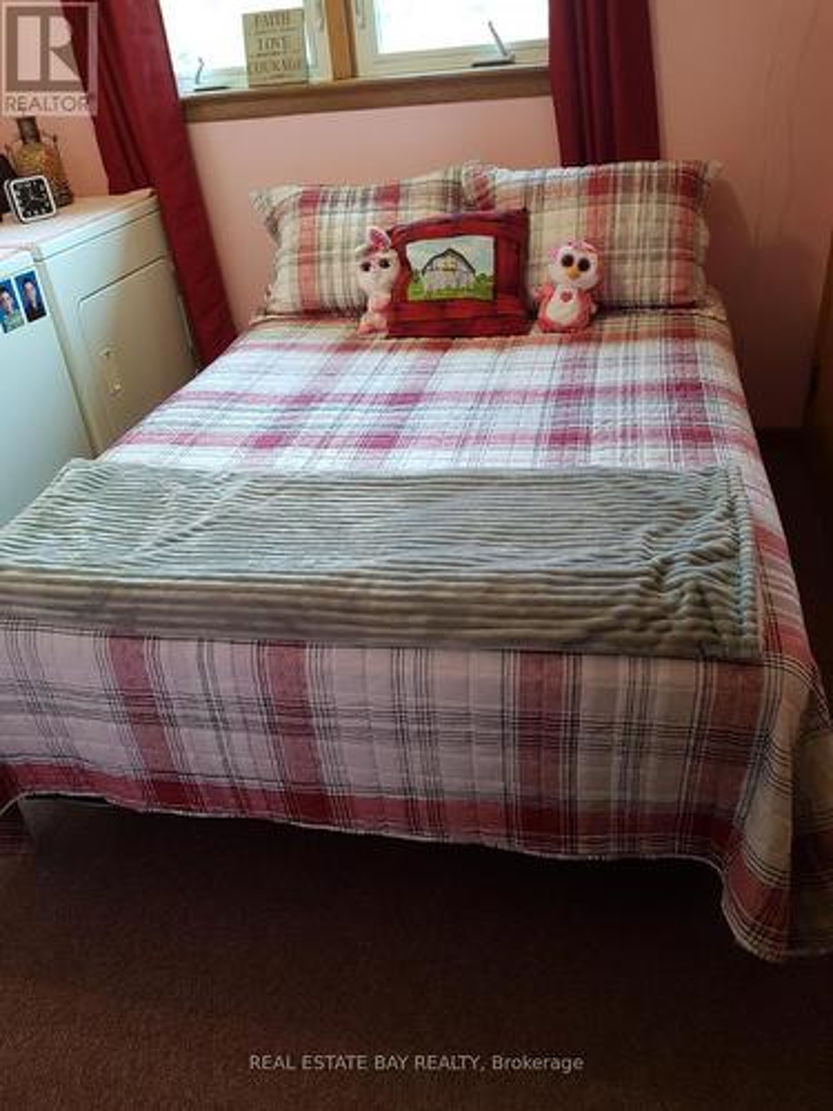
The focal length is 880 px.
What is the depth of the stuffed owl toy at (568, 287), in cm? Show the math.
Edges: (568, 243), (568, 332)
Real span ~ 21.9 cm
Span in pixels = 332 - 243 = 89 px
Distance from the camera = focal length * real span / span in pixels = 880 * 21.9 / 89 = 216.5 cm
